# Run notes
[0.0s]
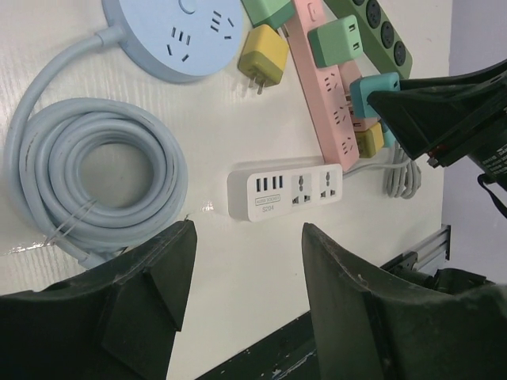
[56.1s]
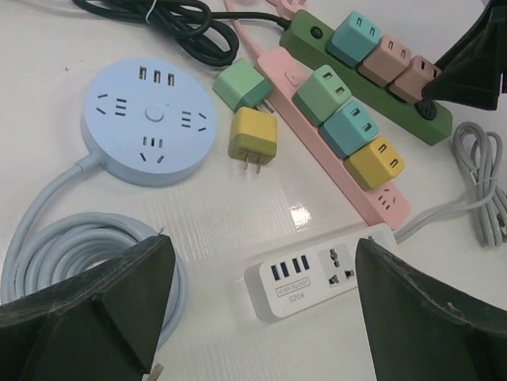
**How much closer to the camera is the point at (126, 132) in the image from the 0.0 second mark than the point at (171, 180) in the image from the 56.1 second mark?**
12.6 cm

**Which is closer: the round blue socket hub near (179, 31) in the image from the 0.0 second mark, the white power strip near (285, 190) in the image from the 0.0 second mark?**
the round blue socket hub

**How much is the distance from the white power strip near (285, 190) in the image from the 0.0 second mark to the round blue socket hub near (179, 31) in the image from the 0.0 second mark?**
17.6 cm

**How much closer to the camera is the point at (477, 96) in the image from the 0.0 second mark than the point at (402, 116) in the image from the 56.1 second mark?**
23.4 cm

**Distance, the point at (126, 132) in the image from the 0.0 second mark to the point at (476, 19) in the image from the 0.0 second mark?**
79.8 cm

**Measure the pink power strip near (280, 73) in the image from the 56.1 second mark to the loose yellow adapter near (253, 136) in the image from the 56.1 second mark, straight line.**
8.7 cm

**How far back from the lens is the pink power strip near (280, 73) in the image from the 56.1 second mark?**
40.0 cm

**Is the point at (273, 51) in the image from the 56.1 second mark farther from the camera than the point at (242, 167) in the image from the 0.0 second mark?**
yes

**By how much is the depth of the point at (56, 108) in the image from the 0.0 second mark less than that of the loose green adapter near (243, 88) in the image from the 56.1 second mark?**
19.5 cm

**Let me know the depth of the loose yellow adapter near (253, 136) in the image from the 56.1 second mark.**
35.8 cm

